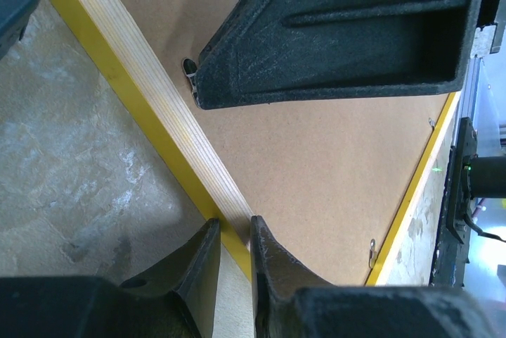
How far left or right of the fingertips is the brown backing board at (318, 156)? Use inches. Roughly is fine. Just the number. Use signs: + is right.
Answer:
2
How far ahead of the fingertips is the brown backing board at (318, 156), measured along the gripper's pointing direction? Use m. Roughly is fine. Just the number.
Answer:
0.07
